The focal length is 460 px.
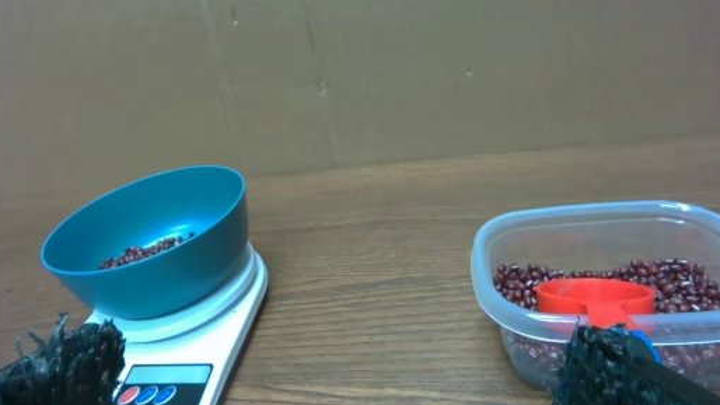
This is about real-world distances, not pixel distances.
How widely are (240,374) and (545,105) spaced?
1.550ft

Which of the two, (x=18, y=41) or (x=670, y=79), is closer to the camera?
(x=670, y=79)

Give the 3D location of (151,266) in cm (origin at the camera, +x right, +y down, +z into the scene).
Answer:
(-14.5, 4.5, 31.3)

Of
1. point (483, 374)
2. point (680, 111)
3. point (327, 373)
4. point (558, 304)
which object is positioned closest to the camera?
point (558, 304)

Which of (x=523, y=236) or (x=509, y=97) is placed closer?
(x=523, y=236)

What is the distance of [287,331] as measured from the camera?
0.376 metres

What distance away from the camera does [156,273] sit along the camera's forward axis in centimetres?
31.8

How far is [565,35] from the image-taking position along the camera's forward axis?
0.534 m

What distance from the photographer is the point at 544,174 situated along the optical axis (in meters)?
0.538

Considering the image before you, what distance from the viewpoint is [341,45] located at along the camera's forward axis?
22.79 inches

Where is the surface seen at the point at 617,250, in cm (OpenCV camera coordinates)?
(18.6, 3.4, 33.4)

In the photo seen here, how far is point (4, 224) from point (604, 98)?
2.890 ft

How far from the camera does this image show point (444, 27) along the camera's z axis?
55.0 centimetres

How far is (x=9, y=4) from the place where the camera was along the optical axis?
615 mm

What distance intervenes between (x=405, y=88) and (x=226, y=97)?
0.832 ft

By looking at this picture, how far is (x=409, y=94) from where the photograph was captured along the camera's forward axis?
59.5cm

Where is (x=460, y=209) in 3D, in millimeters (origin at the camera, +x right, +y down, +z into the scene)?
(109, 7, 501)

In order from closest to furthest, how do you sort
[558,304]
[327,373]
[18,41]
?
[558,304], [327,373], [18,41]

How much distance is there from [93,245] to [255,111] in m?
0.300

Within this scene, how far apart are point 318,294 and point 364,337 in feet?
0.233

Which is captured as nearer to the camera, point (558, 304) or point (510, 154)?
point (558, 304)

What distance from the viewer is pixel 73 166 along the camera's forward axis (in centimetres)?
73.1

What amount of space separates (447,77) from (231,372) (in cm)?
42.4
